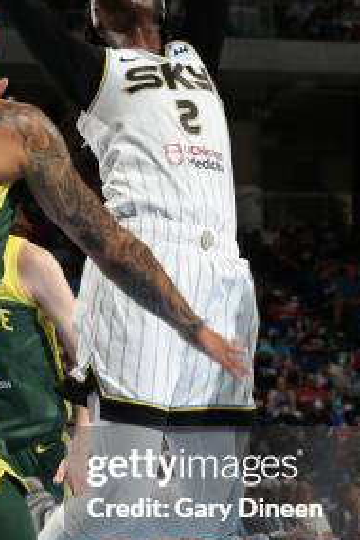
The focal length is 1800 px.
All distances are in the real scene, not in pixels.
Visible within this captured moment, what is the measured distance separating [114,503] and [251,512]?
587cm

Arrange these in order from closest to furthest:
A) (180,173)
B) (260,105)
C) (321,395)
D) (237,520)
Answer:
(180,173)
(237,520)
(321,395)
(260,105)

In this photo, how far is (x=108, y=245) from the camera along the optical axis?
163 inches

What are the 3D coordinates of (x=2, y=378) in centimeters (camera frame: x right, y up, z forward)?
(-59, -36, 603)

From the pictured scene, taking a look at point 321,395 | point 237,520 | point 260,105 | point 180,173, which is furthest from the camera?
point 260,105

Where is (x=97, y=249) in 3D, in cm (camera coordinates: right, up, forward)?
(-19, 5, 413)

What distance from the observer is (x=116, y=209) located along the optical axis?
5.60 metres

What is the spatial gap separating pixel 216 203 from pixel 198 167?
16cm

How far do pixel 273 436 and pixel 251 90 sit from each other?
1250cm

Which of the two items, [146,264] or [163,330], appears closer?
[146,264]

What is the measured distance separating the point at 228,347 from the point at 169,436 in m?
1.64

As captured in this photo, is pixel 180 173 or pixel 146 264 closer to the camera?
pixel 146 264

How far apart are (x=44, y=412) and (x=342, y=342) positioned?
1823 centimetres

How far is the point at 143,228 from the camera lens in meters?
5.57

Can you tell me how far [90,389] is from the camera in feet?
19.2

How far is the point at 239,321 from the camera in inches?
224

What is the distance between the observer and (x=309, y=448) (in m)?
15.6

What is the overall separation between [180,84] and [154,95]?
114 millimetres

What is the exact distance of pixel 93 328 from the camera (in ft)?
19.3

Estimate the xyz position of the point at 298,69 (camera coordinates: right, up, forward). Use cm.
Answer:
(167, 283, 2547)

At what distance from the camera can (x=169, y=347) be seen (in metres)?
5.74

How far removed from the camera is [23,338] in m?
6.10
